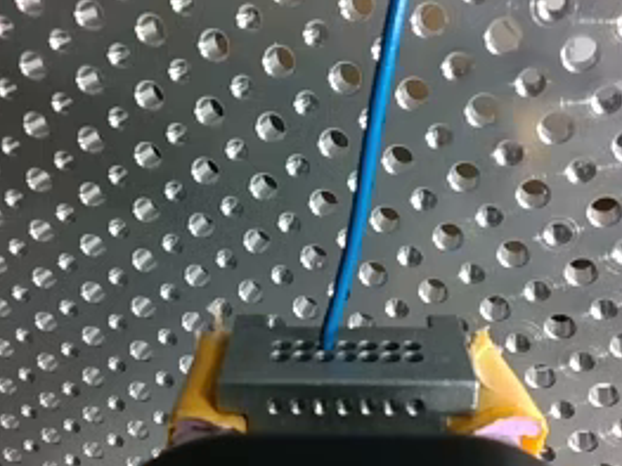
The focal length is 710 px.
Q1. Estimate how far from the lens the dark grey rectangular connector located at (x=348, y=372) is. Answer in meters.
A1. 0.115 meters.

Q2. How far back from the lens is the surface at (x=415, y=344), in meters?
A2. 0.122 meters.

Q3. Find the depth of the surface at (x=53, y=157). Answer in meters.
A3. 0.246 meters.

